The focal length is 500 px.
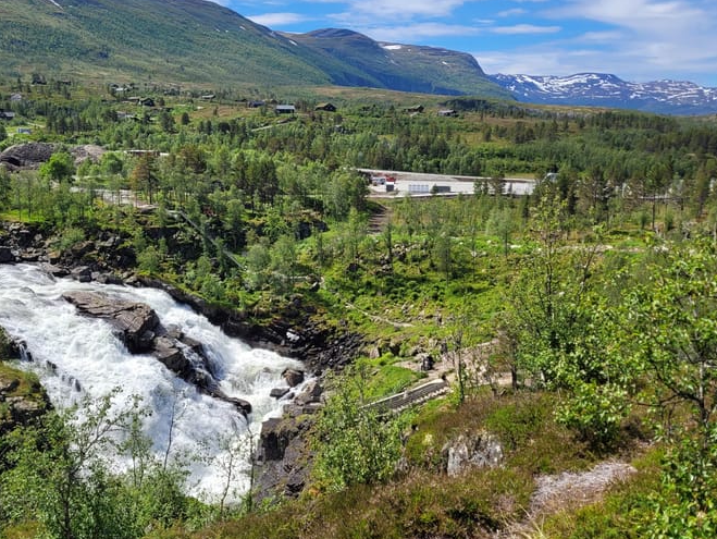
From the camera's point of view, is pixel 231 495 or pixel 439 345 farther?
pixel 439 345

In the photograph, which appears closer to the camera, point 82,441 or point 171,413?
point 82,441

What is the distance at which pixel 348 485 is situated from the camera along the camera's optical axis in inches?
802

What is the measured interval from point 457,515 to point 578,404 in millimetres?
5840

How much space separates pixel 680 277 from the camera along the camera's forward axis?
9917 millimetres

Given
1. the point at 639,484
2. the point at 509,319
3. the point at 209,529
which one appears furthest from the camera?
the point at 509,319

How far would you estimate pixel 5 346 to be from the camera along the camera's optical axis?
49519 millimetres

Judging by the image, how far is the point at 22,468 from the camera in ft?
54.1

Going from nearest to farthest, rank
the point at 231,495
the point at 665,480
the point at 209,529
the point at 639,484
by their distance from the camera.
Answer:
the point at 665,480
the point at 639,484
the point at 209,529
the point at 231,495

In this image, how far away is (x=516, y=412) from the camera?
71.4 feet

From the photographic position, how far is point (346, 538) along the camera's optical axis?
1505cm

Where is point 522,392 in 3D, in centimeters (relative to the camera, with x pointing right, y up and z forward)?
(810, -606, 2558)

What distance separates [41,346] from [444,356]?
44708 mm

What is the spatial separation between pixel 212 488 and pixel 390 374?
22.3 meters

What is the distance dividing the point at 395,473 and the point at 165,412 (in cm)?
3876

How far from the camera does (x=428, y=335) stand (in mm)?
66631

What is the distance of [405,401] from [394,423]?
27.0 metres

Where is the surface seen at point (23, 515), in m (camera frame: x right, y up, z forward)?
(-11.50, -8.43, 17.16)

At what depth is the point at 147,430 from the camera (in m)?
49.6

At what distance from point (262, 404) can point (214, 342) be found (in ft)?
43.7

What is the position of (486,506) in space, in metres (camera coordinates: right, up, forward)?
(3.67, -6.80, 15.00)

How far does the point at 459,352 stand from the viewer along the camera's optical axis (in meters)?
39.0
